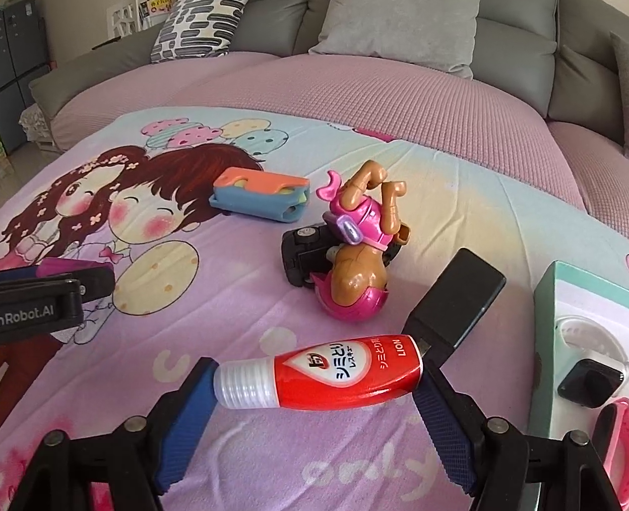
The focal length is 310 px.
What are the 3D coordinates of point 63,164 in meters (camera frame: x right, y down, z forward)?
(-0.353, -0.137, 0.318)

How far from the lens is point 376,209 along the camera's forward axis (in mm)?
146

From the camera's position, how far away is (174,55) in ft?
2.763

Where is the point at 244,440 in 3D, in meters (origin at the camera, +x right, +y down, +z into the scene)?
(-0.032, 0.083, 0.119)

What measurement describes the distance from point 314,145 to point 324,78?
278mm

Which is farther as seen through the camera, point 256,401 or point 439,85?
point 439,85

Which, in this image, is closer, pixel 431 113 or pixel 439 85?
pixel 431 113

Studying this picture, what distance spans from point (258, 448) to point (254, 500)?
2.5 centimetres

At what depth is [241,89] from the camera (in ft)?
1.591

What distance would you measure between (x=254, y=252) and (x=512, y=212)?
8.30 inches

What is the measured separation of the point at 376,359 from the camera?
0.101 meters

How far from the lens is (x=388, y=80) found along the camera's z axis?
1.548ft

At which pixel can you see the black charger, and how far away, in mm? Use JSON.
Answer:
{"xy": [456, 298], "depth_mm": 127}

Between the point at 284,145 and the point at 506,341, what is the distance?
255 mm

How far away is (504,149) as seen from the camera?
1.085ft

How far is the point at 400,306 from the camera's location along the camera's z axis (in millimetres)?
168

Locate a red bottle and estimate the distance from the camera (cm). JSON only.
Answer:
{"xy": [323, 373], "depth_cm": 9.8}

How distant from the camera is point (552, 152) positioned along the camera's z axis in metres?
0.360
